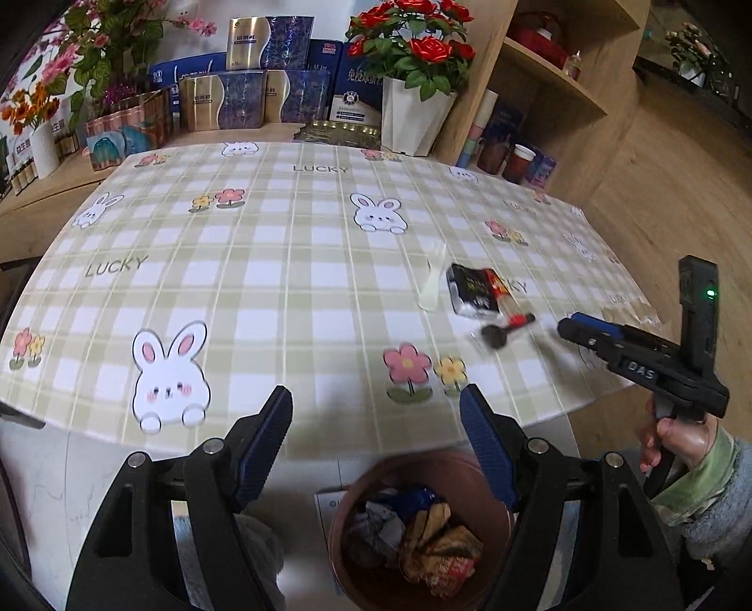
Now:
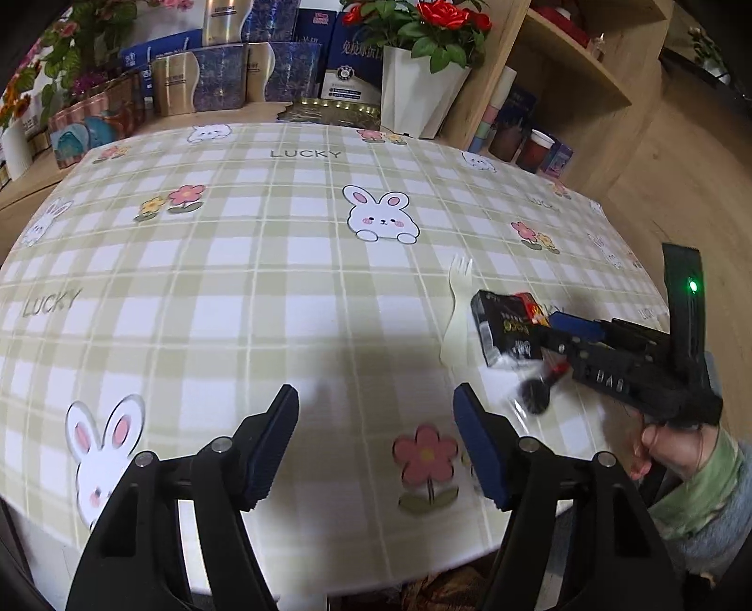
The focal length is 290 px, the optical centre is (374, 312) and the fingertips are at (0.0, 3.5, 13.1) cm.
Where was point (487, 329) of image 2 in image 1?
[454, 287]
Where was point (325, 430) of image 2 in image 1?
[337, 342]
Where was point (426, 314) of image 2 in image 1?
[409, 278]
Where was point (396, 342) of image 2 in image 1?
[387, 293]
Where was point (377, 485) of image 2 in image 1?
[372, 381]
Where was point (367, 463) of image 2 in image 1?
[366, 365]
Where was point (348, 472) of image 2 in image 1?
[351, 369]
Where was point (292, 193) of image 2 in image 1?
[312, 198]
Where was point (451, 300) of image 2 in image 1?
[428, 269]
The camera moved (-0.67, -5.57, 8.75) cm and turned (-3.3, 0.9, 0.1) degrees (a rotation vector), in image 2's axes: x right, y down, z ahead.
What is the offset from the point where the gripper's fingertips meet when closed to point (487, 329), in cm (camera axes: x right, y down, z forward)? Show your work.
Match in image 1: (454, 287)
Lens distortion: small
Without the rotation = (454, 287) rotated by (3.3, -0.9, -0.1) degrees = (450, 270)
Shift in y = 270 - 329 = -59 px
Pixels from centre = 270 - 312 = -42 px
Depth = (focal length * move down - pixels from centre * move ahead) / shift = (290 * (-5.57) - (-42) * 8.75) / (-59) = (-1615.3 - (-367.5)) / (-59) = -1247.8 / (-59) = 21.1 cm
Right of the camera ≈ 8.7 cm
Down from the camera ≈ 1.3 cm
Offset = (right, down, depth) - fingertips = (8.7, 1.3, 21.1) - (0.0, 3.5, 13.1) = (8.7, -2.2, 8.0) cm
Would closing now pinch that exact spot? no
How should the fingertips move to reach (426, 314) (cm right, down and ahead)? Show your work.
Match in image 1: (409, 278)
Lens distortion: small
Without the rotation = (409, 278) rotated by (3.3, -0.9, -0.1) degrees = (405, 261)
Shift in y = 261 - 314 = -53 px
Pixels from centre = 261 - 312 = -51 px
Depth = (focal length * move down - pixels from centre * move ahead) / shift = (290 * (-5.57) - (-51) * 8.75) / (-53) = (-1615.3 - (-446.25)) / (-53) = -1169.05 / (-53) = 22.1 cm
Right of the camera = (x - centre x) * depth / focal length = (426 - 374) * 22.1 / 290 = 4.0 cm
Down from the camera = (y - centre y) * depth / focal length = (314 - 312) * 22.1 / 290 = 0.2 cm
Offset = (right, down, depth) - fingertips = (4.0, 0.2, 22.1) - (0.0, 3.5, 13.1) = (4.0, -3.3, 9.0) cm
Would closing now pinch that exact spot? no
